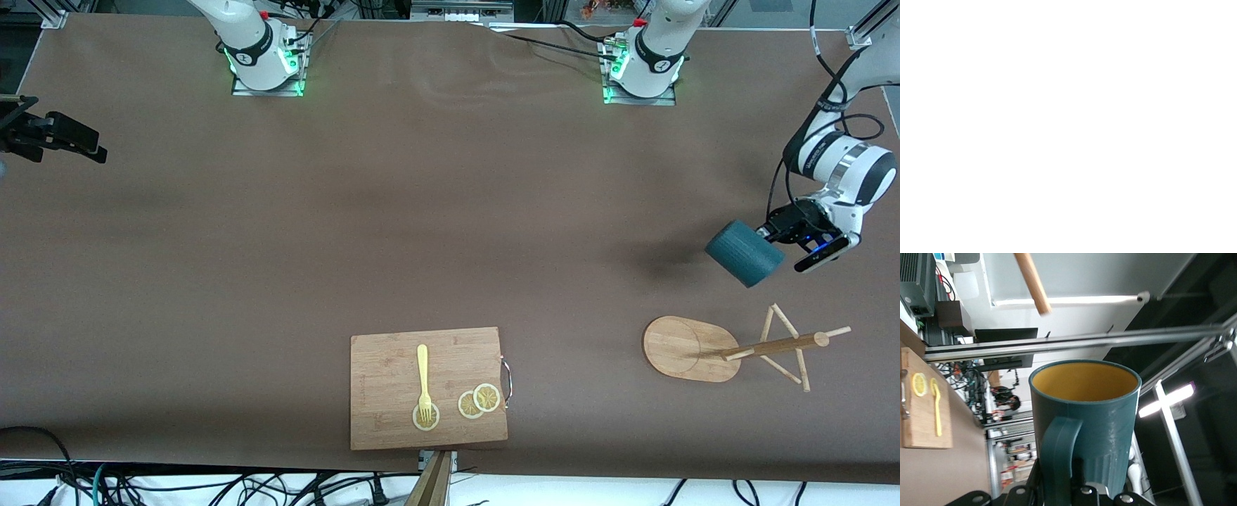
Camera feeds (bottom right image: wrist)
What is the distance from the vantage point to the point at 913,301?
2.089 feet

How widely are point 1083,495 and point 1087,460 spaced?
2.8 centimetres

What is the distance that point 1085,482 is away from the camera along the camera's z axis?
5.21 inches

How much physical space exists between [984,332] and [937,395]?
23.29 inches

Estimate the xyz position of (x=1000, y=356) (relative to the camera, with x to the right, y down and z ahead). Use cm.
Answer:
(-22.1, -7.5, 77.5)

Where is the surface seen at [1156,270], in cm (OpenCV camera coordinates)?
(126.2, -156.4, 337.2)

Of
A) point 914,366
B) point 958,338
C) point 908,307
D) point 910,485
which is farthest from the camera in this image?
point 958,338

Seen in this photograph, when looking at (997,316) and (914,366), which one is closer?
(914,366)

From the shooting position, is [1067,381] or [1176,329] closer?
[1067,381]

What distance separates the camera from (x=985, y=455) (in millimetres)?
1757

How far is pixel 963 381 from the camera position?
1.14 m

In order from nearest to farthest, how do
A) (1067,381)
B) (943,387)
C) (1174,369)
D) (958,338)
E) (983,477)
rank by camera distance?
1. (1067,381)
2. (943,387)
3. (958,338)
4. (1174,369)
5. (983,477)

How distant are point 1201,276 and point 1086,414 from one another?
3.81 metres

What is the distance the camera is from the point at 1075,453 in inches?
5.41

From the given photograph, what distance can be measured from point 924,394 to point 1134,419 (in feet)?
2.11

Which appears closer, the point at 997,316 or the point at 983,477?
the point at 983,477

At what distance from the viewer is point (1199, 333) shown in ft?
3.19

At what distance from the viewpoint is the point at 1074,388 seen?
0.20 metres

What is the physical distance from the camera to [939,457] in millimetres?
732

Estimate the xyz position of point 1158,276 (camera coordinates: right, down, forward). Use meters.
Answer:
(1.340, -1.535, 3.507)

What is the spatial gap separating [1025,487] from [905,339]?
62.8cm

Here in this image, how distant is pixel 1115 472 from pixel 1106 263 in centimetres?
330.2

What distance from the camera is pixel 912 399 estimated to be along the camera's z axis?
0.56m
